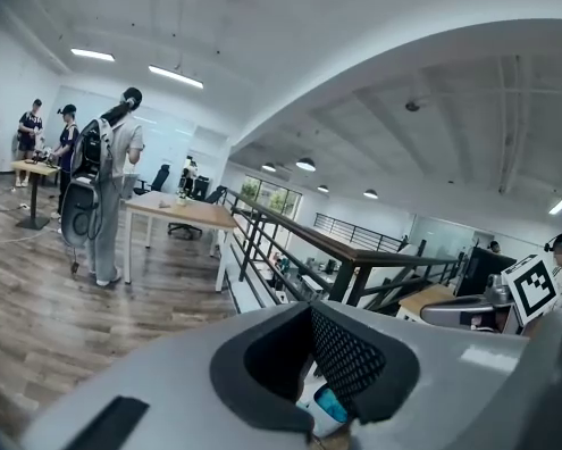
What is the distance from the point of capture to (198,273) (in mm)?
2032

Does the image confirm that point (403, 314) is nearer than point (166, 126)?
Yes

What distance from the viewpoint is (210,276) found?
2055 millimetres

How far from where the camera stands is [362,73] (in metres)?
0.849

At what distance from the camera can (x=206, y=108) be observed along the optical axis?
3.988 metres

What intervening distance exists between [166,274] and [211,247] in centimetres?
97.0

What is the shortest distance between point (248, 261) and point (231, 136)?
404.6 centimetres

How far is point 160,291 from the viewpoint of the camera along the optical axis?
1488mm

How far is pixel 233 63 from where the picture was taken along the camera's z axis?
9.346 feet

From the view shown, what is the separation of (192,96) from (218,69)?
40.94 inches

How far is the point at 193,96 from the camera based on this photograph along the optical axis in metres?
3.711

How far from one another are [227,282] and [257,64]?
4.017 metres

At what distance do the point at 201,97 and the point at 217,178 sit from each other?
2.276 metres

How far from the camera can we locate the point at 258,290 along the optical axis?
168.6 centimetres

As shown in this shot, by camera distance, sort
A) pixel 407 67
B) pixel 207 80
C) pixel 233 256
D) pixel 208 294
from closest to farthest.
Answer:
pixel 407 67 → pixel 208 294 → pixel 233 256 → pixel 207 80

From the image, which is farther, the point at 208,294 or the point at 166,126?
the point at 166,126

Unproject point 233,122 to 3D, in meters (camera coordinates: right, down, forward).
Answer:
(-1.429, -2.867, 4.398)

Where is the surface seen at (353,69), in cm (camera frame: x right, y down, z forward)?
(46.4, -108.3, 85.5)

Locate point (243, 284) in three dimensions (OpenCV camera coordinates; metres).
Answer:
(-0.437, 0.682, 1.946)

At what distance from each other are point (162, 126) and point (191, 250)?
350.5cm

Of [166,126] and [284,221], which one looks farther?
[166,126]

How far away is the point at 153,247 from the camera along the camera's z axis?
2.243 meters

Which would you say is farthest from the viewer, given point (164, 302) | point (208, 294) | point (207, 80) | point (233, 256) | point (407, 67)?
point (207, 80)
